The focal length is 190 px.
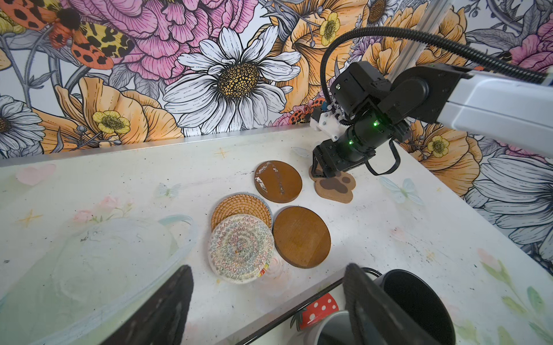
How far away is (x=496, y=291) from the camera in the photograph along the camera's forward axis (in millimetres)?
369

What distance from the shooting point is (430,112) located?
9.66 inches

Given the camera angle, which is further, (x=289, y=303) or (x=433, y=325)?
(x=289, y=303)

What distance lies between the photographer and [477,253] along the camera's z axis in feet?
1.377

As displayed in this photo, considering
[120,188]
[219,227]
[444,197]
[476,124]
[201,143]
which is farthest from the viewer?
[444,197]

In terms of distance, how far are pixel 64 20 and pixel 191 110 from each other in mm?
232

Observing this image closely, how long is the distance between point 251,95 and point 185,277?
483 millimetres

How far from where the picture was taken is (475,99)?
0.704ft

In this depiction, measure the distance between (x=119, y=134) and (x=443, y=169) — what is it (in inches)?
36.29

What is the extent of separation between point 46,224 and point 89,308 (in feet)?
0.506

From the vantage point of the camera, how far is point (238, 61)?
0.443 m

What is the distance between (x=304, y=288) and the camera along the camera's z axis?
312 millimetres

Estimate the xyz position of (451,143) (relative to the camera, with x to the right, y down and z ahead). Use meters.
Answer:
(0.556, -0.066, 0.593)

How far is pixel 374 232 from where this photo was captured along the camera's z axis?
40.3 centimetres

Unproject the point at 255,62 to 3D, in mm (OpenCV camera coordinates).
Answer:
(-34, -231, 460)

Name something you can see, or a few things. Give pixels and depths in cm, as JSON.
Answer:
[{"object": "beaded coaster", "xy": [240, 251], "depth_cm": 31.4}, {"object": "tan woven coaster", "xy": [236, 209], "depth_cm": 36.9}]

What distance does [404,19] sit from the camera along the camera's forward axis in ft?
1.840

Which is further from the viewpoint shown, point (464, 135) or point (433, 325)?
point (464, 135)
